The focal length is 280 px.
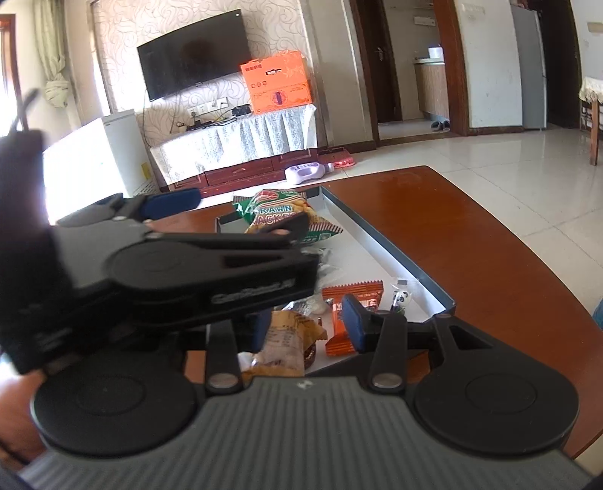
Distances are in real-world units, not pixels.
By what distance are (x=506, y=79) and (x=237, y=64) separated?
2553 mm

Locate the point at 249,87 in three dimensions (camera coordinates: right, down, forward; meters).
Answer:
(-0.384, -0.974, 1.669)

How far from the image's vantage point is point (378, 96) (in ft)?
10.529

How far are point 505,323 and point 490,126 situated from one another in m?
2.823

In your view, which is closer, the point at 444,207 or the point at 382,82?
the point at 444,207

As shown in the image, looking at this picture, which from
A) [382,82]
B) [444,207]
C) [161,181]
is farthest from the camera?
[382,82]

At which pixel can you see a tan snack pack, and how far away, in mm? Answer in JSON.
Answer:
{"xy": [286, 343], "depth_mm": 176}

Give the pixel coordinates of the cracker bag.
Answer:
(285,213)

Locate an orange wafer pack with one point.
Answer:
[337,319]

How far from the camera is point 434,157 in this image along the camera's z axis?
1876 mm

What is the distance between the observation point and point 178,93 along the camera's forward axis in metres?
1.987

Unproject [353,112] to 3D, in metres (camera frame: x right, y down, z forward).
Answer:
(0.383, -0.989, 2.133)

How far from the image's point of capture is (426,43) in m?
2.789

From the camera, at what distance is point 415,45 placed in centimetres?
282.0

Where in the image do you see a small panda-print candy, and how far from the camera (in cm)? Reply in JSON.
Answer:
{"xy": [400, 298], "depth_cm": 22.7}

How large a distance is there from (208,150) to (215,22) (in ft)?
3.543

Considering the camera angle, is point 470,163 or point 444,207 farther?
point 470,163

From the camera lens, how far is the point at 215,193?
2.035 m

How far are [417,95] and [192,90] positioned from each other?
2.723m

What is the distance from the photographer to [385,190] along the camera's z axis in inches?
18.80

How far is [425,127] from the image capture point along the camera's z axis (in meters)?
2.724
